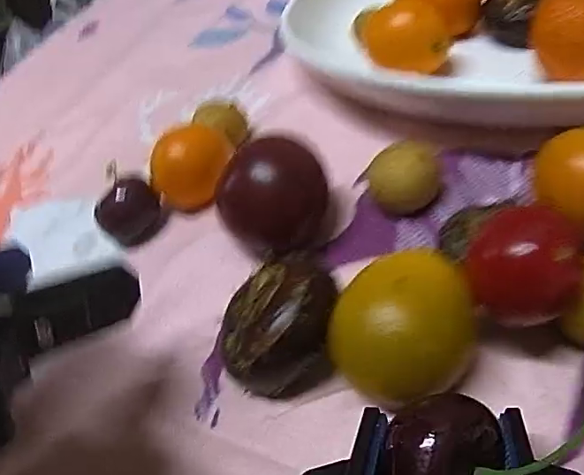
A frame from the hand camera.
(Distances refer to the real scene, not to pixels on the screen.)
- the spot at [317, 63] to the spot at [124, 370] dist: 0.139m
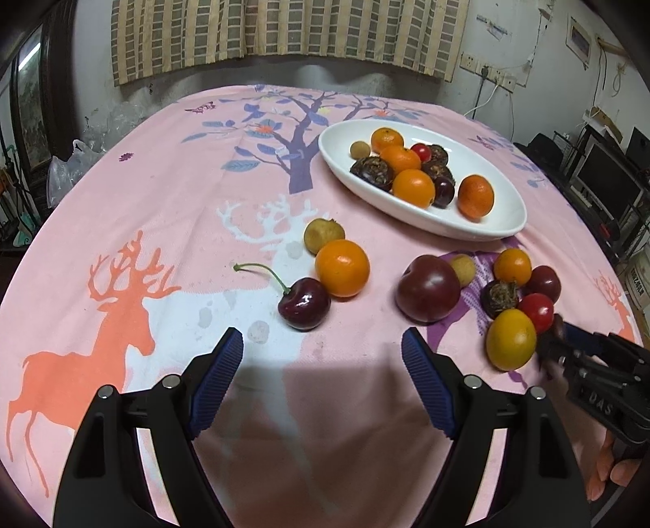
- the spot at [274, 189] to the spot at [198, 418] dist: 0.211m
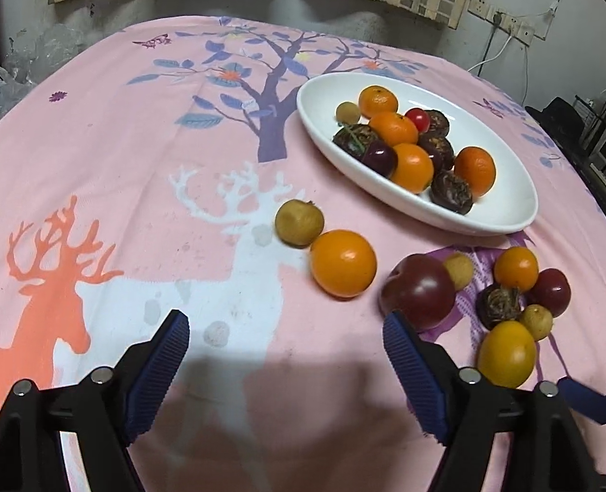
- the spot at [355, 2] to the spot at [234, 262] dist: 1.026m
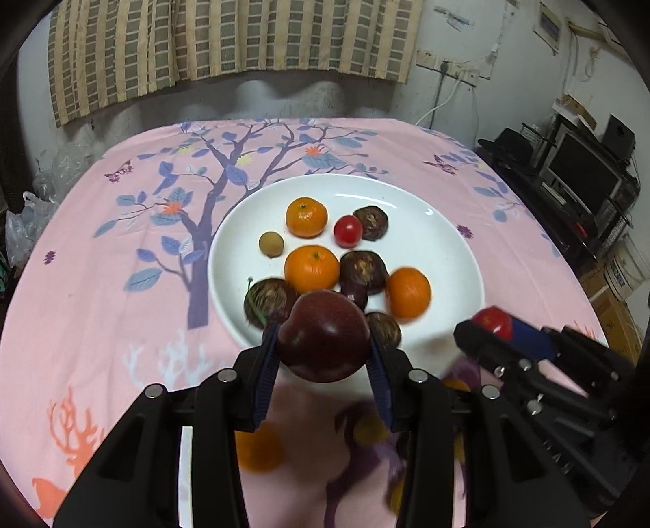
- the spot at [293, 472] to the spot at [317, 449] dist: 0.024m
